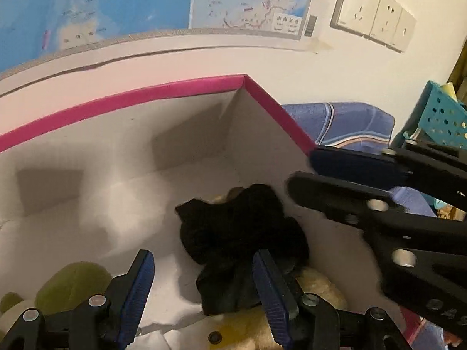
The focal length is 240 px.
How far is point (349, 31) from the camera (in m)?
0.21
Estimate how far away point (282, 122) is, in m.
0.17
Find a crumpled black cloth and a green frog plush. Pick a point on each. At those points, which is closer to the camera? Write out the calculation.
Crumpled black cloth: pixel (234, 228), depth ≈ 17.9 cm
Green frog plush: pixel (71, 281), depth ≈ 12.6 cm
Depths: 12.6 < 17.9
Closer: green frog plush
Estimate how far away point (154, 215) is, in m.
0.22
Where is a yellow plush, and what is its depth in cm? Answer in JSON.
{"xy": [241, 347], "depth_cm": 12.5}
